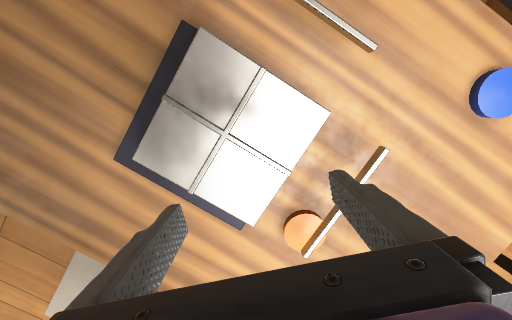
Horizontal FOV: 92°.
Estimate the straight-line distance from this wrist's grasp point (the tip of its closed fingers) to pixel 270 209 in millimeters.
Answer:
223

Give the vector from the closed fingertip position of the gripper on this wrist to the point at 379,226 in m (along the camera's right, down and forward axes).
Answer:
(0.052, -0.003, -0.079)

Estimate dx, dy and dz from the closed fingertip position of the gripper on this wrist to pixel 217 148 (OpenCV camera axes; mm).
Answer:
(-47, -45, 118)

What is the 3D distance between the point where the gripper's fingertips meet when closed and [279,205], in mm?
222

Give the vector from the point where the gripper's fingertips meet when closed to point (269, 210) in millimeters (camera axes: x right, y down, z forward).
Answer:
(22, 50, 217)

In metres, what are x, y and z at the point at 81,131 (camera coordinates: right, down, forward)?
(-0.262, -0.043, 0.371)

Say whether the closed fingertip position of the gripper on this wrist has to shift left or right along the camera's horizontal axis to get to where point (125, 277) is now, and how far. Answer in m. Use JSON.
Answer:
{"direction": "left", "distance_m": 0.057}

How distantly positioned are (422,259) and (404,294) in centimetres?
1.4

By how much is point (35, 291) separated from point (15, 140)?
4.840ft

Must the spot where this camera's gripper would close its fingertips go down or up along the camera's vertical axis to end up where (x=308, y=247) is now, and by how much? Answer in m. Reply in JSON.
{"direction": "down", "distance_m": 0.087}

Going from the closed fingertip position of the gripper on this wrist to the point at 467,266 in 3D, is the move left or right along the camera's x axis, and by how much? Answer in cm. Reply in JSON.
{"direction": "right", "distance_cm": 6.0}

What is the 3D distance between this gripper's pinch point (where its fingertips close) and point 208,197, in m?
0.15

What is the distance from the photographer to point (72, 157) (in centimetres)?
38.1

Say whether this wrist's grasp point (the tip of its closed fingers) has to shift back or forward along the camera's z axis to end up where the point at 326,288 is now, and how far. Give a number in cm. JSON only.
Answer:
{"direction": "back", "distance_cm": 12.3}

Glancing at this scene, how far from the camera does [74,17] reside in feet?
1.10

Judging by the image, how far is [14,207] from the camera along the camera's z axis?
1.317ft

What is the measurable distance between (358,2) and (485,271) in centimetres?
36.1

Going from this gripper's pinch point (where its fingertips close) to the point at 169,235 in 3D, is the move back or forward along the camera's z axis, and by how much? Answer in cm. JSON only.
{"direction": "back", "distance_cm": 2.9}

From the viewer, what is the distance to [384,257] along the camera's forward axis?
0.216ft

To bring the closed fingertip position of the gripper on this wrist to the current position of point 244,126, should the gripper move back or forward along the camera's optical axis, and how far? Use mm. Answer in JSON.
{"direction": "forward", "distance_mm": 116}
